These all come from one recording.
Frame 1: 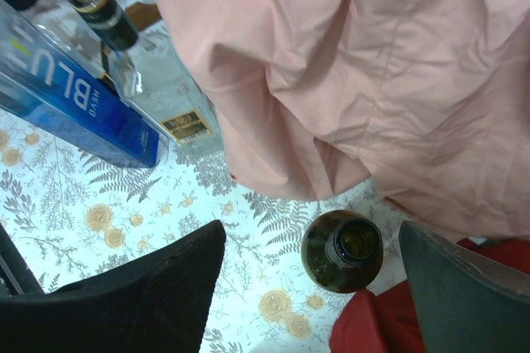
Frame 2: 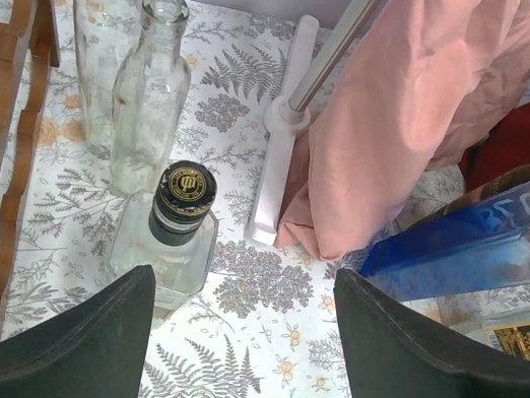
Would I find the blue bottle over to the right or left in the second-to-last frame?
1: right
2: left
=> 2
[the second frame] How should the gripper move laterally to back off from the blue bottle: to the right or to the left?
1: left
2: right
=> 1
